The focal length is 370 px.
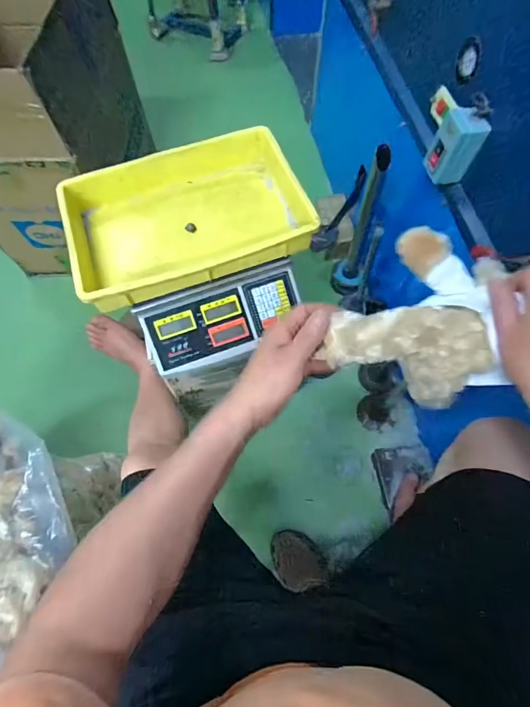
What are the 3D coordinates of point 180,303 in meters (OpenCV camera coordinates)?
(-0.135, -0.079, 0.593)

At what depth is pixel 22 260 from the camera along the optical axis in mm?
1130

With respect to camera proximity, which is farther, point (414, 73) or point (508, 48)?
point (414, 73)

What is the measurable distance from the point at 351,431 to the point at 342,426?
0.090ft

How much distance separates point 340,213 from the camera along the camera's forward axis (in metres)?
1.120

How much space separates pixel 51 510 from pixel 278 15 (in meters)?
2.144

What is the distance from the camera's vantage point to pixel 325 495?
3.052 ft

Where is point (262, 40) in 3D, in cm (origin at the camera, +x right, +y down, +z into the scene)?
(-1.1, -146.2, 174.6)

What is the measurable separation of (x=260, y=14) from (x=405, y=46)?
4.406 ft

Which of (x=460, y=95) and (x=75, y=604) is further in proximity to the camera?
(x=460, y=95)

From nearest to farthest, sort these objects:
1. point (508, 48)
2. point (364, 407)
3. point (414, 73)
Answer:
point (508, 48)
point (414, 73)
point (364, 407)

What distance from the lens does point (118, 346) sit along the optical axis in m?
0.933

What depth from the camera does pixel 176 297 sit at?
585mm

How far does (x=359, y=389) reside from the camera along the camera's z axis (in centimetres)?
101.7

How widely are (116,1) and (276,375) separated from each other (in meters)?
1.990

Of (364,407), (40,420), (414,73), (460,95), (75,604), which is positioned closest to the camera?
(75,604)

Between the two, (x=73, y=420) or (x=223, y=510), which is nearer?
(x=223, y=510)

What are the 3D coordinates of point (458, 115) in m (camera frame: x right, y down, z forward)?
(0.308, -0.378, 0.593)

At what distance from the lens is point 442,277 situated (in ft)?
1.315

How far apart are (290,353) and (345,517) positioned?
70.0 cm

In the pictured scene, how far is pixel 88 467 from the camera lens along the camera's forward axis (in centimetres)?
86.6

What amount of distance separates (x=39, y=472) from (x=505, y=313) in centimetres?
70.7

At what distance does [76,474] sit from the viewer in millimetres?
817
